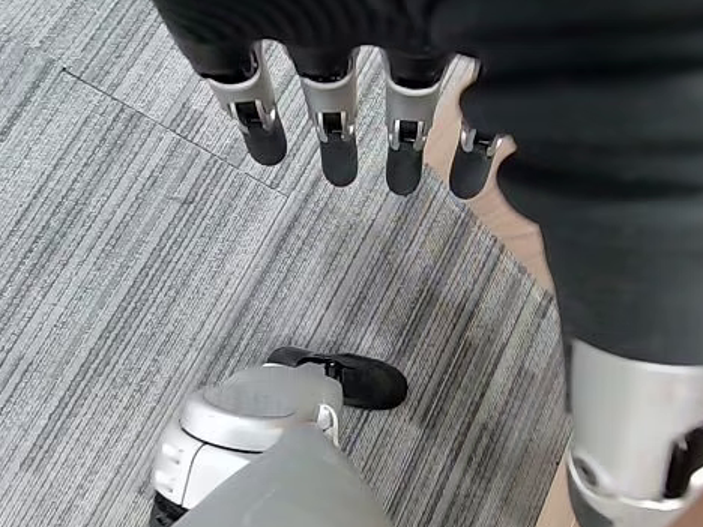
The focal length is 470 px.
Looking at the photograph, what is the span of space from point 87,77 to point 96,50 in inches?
1.43

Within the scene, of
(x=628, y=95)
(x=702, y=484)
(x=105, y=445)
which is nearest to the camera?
(x=628, y=95)

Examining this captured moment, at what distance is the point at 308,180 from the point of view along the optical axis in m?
0.626

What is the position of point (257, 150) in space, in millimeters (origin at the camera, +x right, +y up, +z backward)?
(-35, 42, -182)

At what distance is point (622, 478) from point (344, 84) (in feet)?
0.441

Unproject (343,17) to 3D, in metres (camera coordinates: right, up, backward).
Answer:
(-0.001, 0.039, -0.078)

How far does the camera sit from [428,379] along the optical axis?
2.005 ft

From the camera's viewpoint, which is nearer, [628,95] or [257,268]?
[628,95]

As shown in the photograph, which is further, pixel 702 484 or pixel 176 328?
pixel 176 328

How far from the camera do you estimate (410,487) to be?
58.7 centimetres

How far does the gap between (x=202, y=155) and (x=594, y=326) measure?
60.8 cm

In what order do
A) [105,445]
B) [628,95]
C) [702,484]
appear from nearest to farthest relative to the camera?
1. [628,95]
2. [702,484]
3. [105,445]

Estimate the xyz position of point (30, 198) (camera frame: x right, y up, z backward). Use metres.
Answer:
(-0.374, 0.074, -0.574)

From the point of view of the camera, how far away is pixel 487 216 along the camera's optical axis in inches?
23.87

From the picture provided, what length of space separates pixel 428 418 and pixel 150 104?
0.531 m

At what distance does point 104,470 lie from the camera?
21.15 inches

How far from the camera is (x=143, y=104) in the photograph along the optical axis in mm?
610

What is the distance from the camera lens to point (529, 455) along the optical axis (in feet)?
2.026

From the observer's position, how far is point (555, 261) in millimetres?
65

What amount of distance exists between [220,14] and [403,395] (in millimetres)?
563

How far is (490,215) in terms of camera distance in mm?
599

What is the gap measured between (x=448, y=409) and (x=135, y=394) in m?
0.389

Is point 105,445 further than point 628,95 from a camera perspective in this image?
Yes
